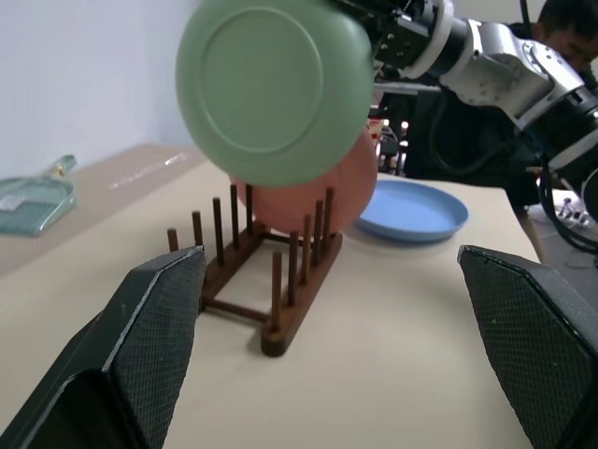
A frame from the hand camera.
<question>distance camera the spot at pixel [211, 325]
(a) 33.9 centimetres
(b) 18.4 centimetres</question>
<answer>a</answer>
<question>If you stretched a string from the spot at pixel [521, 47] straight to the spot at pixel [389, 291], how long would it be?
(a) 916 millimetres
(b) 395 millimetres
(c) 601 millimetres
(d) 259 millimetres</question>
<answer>d</answer>
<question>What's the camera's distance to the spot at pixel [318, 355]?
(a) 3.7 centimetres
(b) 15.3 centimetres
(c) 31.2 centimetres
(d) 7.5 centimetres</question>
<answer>c</answer>
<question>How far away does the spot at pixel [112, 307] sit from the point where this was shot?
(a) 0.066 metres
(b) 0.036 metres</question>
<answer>a</answer>
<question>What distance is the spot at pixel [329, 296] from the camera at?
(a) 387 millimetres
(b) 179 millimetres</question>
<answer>a</answer>
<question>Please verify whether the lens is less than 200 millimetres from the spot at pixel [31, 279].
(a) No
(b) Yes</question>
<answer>a</answer>
